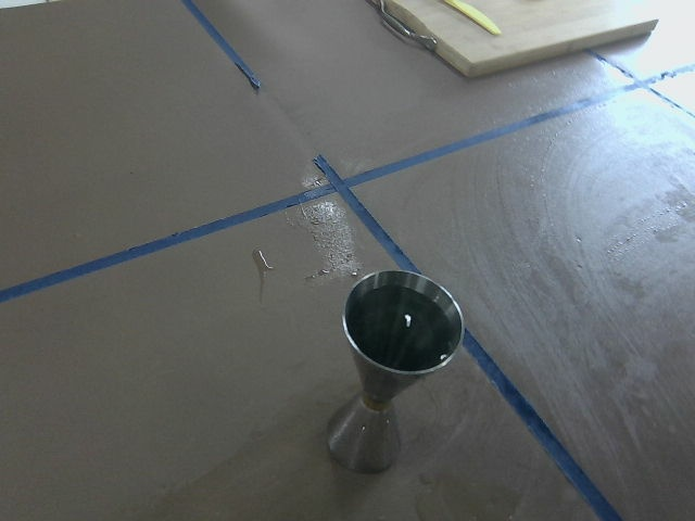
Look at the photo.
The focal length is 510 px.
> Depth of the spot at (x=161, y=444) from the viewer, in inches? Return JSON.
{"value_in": 10.6}
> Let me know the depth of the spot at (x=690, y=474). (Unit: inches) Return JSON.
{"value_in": 11.2}
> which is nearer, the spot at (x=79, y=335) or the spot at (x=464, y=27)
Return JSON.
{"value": "spot at (x=79, y=335)"}
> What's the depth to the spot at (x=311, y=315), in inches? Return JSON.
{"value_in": 13.0}
